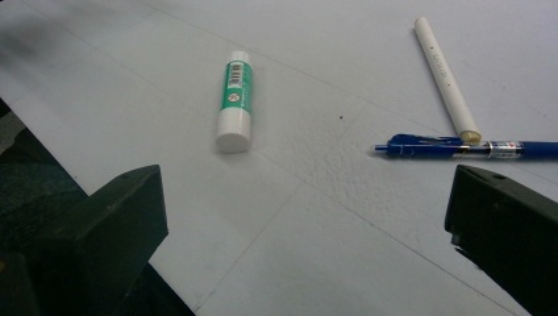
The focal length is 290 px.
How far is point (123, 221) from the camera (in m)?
0.067
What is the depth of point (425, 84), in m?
0.241
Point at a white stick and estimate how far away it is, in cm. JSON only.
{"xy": [456, 105], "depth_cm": 21.3}
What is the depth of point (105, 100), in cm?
28.4
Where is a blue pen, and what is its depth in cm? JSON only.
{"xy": [405, 145], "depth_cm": 20.1}
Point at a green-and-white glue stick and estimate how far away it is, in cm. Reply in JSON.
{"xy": [234, 115], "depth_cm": 21.7}
